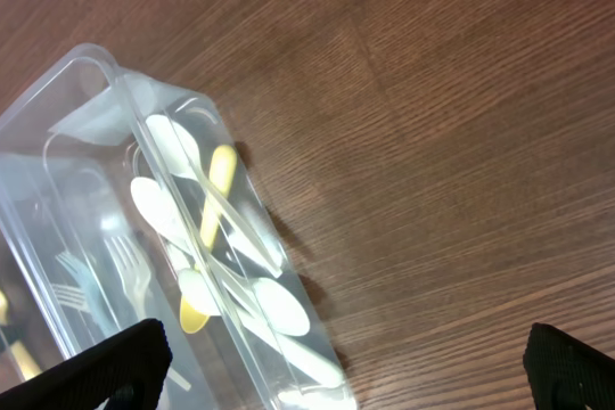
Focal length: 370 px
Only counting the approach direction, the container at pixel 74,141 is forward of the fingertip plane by 21.2 cm.
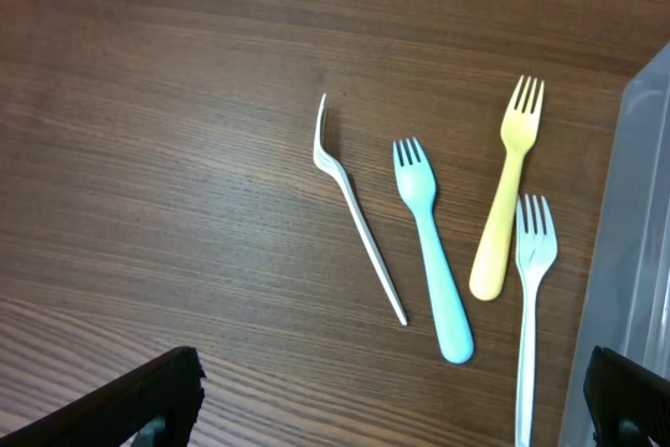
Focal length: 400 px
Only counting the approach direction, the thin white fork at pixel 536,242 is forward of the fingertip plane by 16.2 cm.
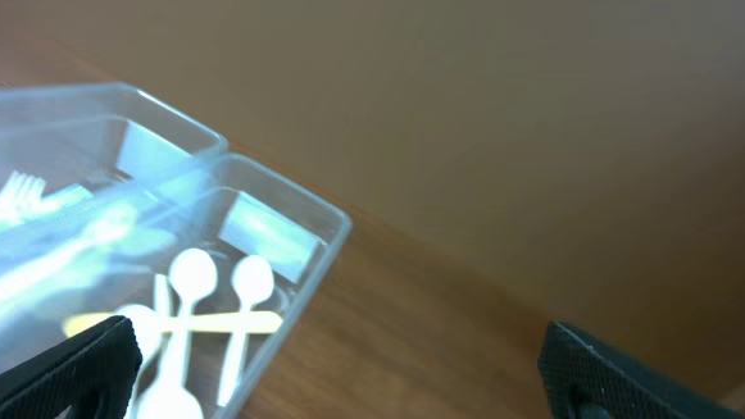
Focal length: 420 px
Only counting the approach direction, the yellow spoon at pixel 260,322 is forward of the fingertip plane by 18.8 cm.
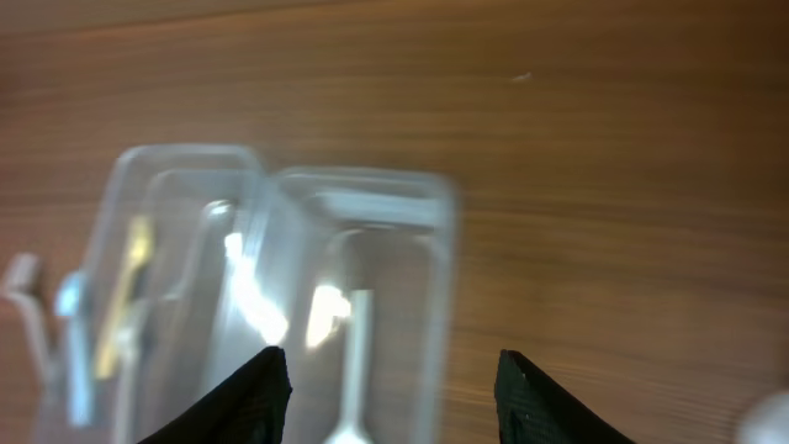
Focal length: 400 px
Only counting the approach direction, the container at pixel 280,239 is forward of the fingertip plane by 25.8 cm.
